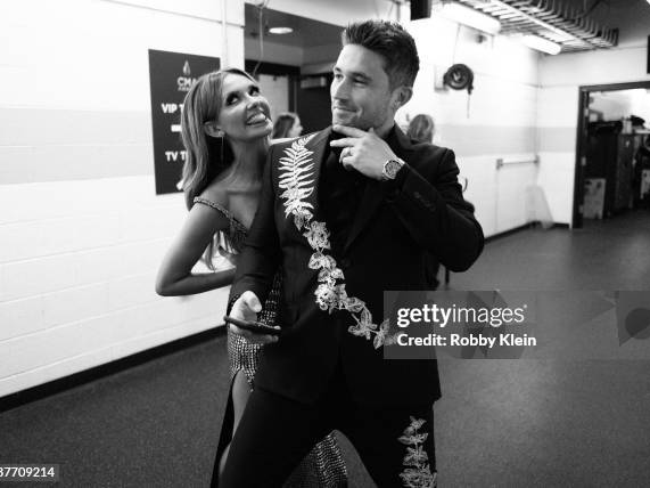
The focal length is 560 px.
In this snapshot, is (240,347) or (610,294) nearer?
(240,347)

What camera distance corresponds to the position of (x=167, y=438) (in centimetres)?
274

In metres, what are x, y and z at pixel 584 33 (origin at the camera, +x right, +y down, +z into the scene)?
(3.44, -2.78, 7.45)

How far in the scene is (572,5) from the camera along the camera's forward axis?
7359mm

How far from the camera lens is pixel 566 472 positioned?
245cm

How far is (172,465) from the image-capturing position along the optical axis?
2491 mm

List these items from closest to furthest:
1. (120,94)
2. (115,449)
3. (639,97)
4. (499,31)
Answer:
1. (115,449)
2. (120,94)
3. (499,31)
4. (639,97)

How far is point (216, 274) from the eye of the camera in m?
1.76

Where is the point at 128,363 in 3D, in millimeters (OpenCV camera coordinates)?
(-1280, 773, 3637)

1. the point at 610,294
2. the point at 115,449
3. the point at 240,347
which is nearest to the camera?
the point at 240,347

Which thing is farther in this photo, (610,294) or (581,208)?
(581,208)

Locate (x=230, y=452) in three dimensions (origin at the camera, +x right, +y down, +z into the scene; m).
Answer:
(-0.22, 0.49, 1.31)

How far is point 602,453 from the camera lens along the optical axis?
8.53ft

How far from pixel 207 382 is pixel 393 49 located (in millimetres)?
2685

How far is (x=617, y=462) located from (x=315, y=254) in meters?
2.07

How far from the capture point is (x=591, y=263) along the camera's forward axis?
256 inches

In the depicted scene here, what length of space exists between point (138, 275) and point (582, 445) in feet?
8.91

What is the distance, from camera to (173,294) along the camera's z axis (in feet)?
5.66

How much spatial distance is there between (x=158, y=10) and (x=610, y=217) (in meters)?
9.56

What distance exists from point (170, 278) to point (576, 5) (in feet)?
26.7

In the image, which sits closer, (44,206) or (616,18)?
(44,206)

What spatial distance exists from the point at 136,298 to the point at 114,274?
0.77 feet

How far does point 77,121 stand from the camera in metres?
3.21
